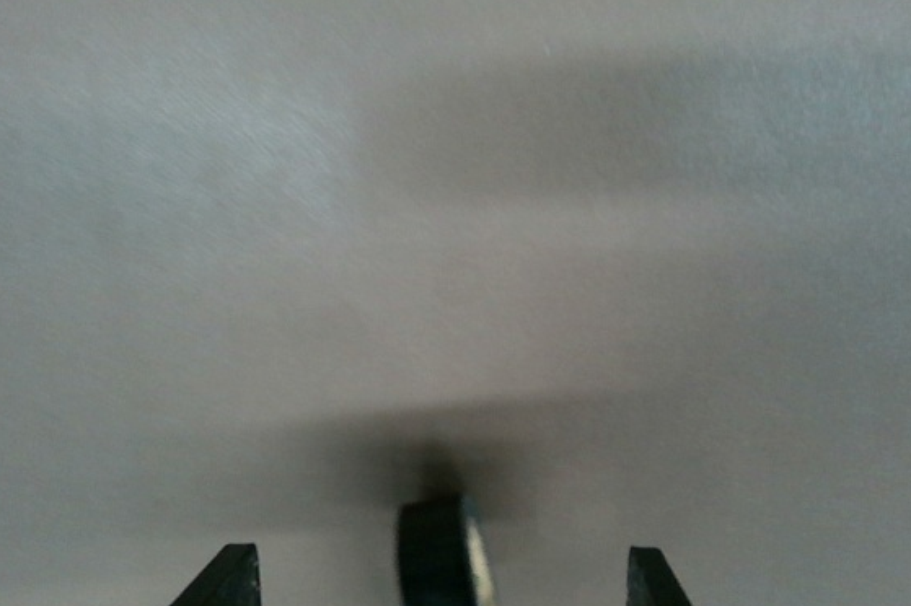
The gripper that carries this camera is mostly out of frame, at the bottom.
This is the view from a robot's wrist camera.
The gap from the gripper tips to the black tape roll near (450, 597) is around 1 centimeter.
